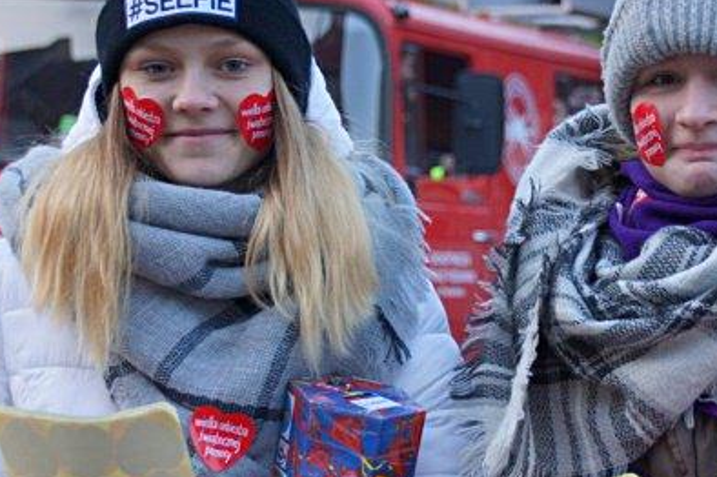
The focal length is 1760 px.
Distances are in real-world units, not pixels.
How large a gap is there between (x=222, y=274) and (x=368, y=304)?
0.64 ft

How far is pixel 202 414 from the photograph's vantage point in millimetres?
2298

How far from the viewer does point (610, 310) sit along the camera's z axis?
2.18 meters

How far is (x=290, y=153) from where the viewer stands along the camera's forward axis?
2452 mm

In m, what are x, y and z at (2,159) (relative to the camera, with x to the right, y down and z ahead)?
(-1.33, -0.29, 6.72)

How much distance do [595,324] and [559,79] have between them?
6.14 meters

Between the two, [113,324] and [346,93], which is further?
[346,93]

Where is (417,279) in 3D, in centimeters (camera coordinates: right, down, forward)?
(8, 6, 248)

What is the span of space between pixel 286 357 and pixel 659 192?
0.54 m

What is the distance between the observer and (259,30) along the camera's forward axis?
248 cm

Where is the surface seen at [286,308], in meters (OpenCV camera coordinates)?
(-0.09, 0.09, 2.33)

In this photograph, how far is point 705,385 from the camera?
6.95ft

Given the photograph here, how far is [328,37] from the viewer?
6.72 meters

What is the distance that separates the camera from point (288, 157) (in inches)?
96.5

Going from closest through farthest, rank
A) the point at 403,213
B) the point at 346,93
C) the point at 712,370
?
the point at 712,370 < the point at 403,213 < the point at 346,93

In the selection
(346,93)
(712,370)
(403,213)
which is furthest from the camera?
(346,93)

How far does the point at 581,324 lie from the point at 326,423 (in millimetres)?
339

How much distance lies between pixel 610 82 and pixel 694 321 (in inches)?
16.2

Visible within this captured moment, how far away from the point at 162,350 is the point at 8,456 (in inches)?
16.8

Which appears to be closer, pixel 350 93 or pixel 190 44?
pixel 190 44

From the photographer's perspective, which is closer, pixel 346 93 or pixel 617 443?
pixel 617 443

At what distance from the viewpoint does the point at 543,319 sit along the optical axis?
88.9 inches

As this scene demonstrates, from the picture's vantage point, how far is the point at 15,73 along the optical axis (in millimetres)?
6748
